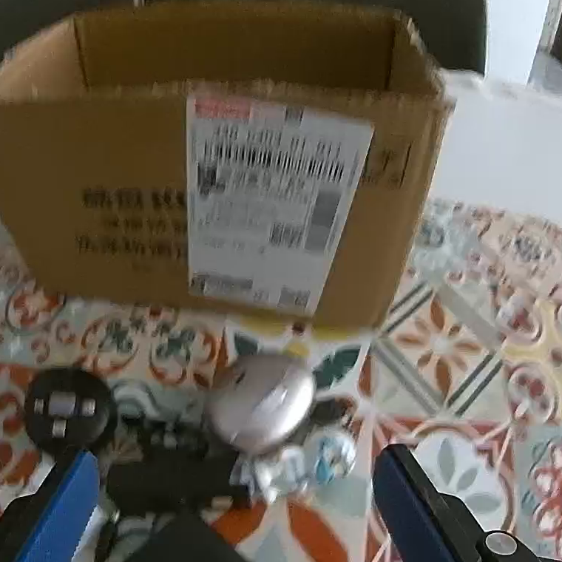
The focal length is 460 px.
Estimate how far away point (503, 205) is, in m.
0.34
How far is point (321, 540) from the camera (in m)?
0.21
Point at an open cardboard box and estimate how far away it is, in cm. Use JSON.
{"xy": [207, 178], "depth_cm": 19.6}
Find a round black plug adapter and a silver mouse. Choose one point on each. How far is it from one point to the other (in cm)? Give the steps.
Round black plug adapter: pixel (68, 411), depth ≈ 23.0 cm
Silver mouse: pixel (262, 407), depth ≈ 22.4 cm
Gap in the image plane ≈ 10.3 cm
Depth gap = 23.0 − 22.4 = 0.6 cm
Distance = √(gap in the image plane² + depth gap²) = √(10.3² + 0.6²) = 10.3 cm
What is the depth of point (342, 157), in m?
0.17
